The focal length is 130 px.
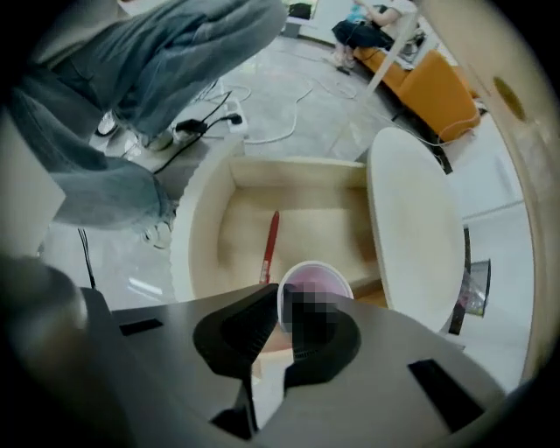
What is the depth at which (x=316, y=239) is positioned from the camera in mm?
226

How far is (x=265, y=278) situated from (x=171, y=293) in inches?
9.23

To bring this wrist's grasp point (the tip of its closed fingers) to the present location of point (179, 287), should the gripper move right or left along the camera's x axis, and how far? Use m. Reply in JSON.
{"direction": "left", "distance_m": 0.087}

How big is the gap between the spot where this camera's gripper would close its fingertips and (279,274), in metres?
0.10

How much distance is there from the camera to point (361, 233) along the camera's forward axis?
242 mm

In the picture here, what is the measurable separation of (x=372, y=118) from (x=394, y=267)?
2.655ft

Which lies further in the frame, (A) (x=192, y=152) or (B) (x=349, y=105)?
(B) (x=349, y=105)

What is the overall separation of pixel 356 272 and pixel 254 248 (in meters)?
0.19

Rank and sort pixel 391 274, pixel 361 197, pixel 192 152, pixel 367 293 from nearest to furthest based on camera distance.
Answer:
1. pixel 391 274
2. pixel 367 293
3. pixel 361 197
4. pixel 192 152

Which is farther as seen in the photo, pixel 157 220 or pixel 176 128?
pixel 176 128

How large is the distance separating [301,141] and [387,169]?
1.012 feet

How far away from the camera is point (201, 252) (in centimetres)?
13.4

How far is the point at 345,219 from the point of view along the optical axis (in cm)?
24.4

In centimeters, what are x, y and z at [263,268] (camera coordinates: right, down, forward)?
(-2.8, 7.6, 20.0)

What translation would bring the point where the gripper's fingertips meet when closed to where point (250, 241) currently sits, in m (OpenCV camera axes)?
(-0.043, -0.019, 0.102)

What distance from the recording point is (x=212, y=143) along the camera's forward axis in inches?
13.52

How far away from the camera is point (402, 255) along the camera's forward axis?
131mm

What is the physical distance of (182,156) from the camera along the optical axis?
32.0 cm

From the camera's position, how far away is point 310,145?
1.289ft

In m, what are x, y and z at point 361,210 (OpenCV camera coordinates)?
(0.168, -0.020, 0.254)

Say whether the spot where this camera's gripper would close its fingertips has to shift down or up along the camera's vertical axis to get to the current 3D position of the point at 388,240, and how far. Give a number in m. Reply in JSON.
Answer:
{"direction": "up", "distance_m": 0.029}

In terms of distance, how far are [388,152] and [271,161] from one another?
194 mm

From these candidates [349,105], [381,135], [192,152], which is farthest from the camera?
[349,105]

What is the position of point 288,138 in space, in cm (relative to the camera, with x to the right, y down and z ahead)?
(2.1, -26.0, 38.7)

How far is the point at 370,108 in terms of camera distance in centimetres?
56.8

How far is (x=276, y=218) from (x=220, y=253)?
10.7 centimetres

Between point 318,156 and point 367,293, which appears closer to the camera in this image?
point 367,293
